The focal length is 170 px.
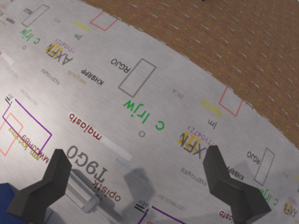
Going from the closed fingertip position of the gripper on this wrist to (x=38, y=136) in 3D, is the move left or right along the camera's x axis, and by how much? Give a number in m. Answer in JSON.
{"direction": "left", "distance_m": 0.127}

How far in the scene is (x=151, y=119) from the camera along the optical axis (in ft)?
0.683

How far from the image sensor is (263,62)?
1.410 meters

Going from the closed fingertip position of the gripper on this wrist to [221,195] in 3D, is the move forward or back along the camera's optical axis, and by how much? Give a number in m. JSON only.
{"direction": "back", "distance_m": 0.021}

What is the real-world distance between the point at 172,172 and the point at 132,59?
155mm

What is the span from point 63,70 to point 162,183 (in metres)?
0.192

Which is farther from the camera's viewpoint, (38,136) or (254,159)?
(254,159)

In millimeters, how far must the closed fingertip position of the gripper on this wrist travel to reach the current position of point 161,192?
89

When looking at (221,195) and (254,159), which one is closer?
(221,195)

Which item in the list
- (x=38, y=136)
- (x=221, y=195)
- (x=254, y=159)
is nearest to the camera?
(x=221, y=195)

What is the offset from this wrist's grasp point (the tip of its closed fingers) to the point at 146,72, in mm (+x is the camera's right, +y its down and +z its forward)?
(7, -86, 99)

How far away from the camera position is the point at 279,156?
0.220 m

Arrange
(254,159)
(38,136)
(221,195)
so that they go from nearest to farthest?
(221,195) → (38,136) → (254,159)

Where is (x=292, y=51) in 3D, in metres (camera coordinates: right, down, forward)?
(1.801, -0.769, 1.579)

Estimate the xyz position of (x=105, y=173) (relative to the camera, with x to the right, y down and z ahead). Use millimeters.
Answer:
(-49, 70, 185)

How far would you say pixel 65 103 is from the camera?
0.199m

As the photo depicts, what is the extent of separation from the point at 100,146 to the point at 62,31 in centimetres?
18.6

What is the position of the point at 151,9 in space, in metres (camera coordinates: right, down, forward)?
(0.015, -0.920, 1.376)

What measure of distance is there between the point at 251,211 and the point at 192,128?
141 mm

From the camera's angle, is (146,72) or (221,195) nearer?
(221,195)

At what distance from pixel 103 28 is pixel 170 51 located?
10.8 centimetres

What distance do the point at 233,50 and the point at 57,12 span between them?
1.522m

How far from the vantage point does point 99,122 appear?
0.199 meters

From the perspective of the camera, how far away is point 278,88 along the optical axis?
4.459ft

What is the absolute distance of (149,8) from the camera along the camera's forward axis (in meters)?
1.379

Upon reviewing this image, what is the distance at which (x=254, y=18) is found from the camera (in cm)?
159.6

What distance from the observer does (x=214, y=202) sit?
0.625 ft
